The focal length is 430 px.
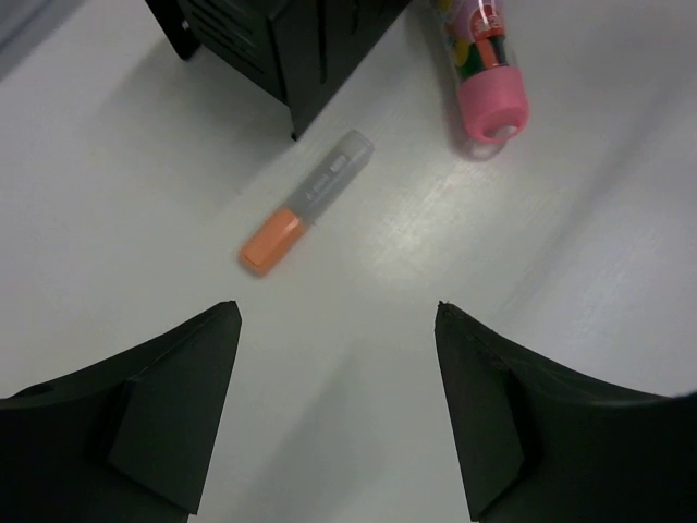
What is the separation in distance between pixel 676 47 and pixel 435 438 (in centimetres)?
34.5

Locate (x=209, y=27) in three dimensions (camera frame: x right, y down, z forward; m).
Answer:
(-0.083, -0.136, 0.246)

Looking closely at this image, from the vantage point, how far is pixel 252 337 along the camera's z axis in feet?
0.936

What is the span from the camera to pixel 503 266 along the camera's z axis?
0.298 m

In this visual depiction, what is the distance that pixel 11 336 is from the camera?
0.917ft

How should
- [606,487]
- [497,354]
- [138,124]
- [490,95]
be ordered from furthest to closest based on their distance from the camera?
[138,124] → [490,95] → [497,354] → [606,487]

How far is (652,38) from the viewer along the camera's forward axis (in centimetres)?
32.5

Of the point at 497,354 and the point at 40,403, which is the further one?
the point at 497,354

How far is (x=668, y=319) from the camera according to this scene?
29.8 cm

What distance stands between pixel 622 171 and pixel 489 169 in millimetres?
99

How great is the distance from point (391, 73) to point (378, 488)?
289 mm

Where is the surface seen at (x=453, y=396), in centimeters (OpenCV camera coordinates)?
(3.0, 4.0, 12.7)

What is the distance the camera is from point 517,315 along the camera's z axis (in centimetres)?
29.4

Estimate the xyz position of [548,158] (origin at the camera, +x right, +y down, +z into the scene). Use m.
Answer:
(0.143, -0.075, 0.309)

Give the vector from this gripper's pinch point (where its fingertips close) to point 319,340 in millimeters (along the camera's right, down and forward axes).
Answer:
(-15, 34, 138)

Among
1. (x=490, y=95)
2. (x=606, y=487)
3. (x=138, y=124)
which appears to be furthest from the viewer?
(x=138, y=124)

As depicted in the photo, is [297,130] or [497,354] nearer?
[497,354]

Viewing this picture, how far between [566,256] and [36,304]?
1.198 feet

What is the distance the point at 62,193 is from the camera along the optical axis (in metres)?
0.292

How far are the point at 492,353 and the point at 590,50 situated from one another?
32.6 centimetres

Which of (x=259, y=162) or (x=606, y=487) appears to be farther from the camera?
(x=259, y=162)

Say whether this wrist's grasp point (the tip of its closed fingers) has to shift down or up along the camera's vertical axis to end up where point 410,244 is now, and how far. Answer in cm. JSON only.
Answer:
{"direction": "up", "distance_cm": 3.1}

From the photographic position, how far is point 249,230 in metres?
0.294

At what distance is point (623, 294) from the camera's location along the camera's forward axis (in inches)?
11.76

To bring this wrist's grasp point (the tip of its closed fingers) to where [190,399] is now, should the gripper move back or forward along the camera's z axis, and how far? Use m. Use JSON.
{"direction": "back", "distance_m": 0.041}

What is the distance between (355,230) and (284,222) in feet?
0.162

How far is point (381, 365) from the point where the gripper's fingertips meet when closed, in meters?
0.149
